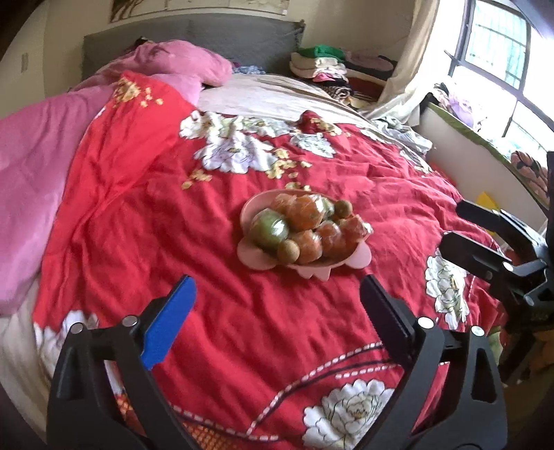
[request] Distance to the spot at pixel <405, 97> exceeds distance to the spot at pixel <117, 230> by how much?
[reply] 1026 mm
